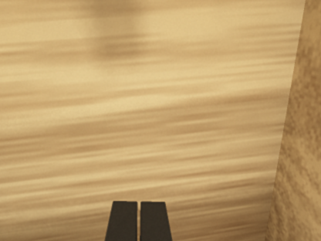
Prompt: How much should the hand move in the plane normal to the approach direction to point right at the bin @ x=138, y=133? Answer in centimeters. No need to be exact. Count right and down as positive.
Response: 0, -1

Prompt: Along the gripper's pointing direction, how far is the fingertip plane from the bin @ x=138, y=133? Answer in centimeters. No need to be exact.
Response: 5

